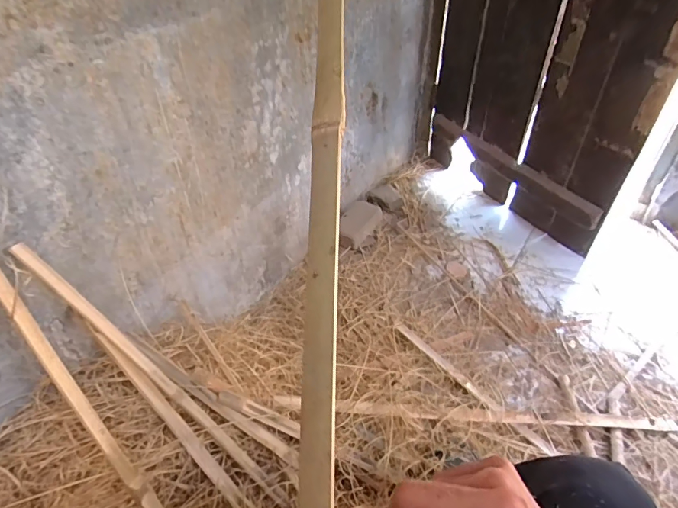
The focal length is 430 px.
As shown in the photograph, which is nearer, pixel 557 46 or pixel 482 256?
pixel 557 46

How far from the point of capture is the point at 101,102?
0.697 m

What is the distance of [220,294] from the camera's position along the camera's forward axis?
3.653 ft

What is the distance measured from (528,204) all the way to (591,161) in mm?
286

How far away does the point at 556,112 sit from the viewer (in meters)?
1.277

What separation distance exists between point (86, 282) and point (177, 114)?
0.361m

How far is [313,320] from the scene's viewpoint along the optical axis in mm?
257

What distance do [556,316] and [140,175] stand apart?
112.4 centimetres

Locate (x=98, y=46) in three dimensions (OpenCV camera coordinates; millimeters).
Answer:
(-372, -323, 664)

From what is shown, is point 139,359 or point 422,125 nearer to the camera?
point 139,359

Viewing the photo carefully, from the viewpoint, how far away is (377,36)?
1.301 m

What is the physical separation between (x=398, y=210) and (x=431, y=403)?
31.42 inches

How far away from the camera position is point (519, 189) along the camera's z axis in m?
1.513

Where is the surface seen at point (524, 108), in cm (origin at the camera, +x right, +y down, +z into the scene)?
(59.7, -46.7, 137.6)

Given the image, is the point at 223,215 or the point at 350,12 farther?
the point at 350,12

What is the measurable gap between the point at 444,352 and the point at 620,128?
0.748 meters

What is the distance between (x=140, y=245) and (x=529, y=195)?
1.236m

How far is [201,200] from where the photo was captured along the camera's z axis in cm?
96.3

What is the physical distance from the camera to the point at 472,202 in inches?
63.81

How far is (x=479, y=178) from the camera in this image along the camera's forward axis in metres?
1.656

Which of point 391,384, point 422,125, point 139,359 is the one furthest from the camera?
point 422,125

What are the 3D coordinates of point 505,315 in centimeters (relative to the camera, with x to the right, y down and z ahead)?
(47.7, 17.6, 122.5)

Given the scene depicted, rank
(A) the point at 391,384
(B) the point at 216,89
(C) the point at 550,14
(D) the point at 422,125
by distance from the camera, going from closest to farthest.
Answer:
(B) the point at 216,89, (A) the point at 391,384, (C) the point at 550,14, (D) the point at 422,125
